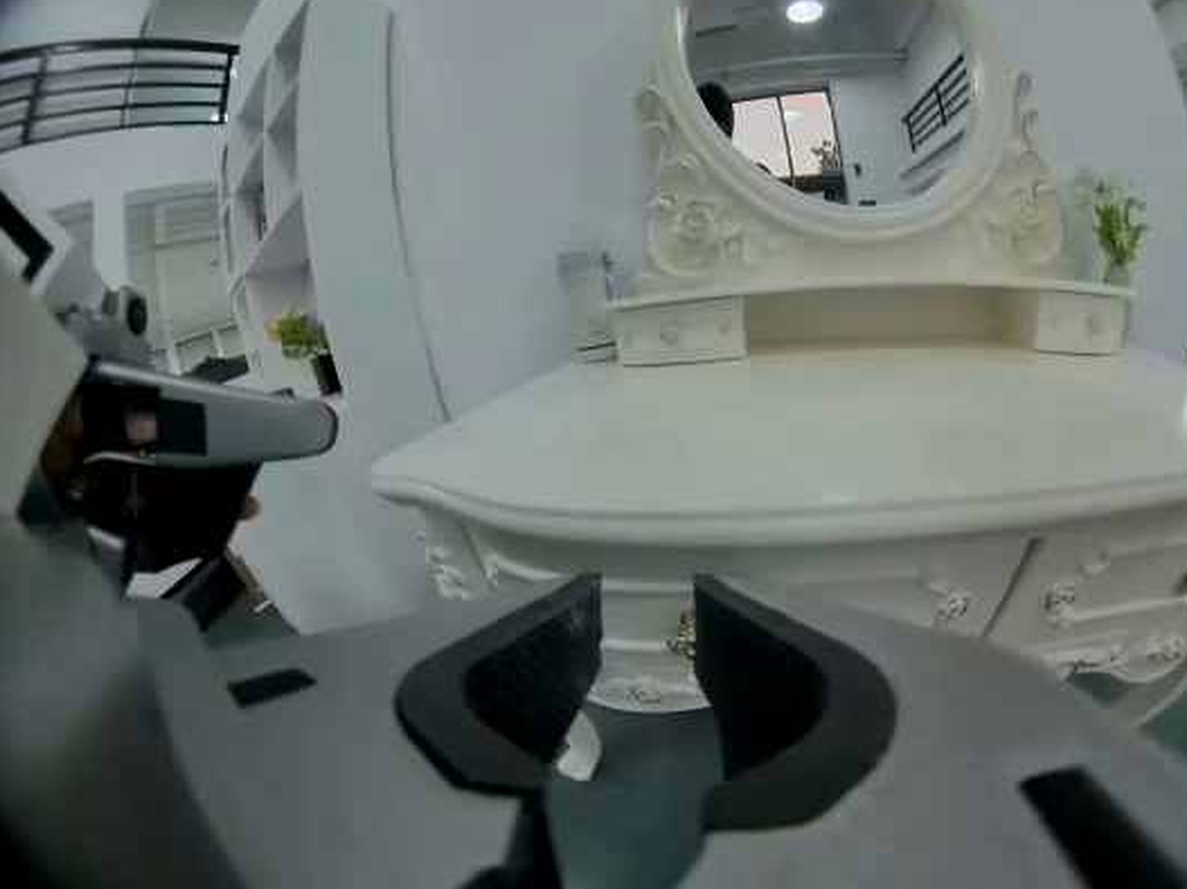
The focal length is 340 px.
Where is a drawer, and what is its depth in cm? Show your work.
Pixel: (690, 331)
Edge pixels: (617, 339), (744, 326)
Size in pixels = √((744 - 617)² + (339 - 326)²) = 128 px
Physical size ≈ 16.8 cm
Distance = focal length · physical size / size in pixels = 340 · 16.8 / 128 = 44.6 cm
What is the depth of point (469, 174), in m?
0.590
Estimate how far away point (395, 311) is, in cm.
70.9
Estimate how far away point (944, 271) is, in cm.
36.7
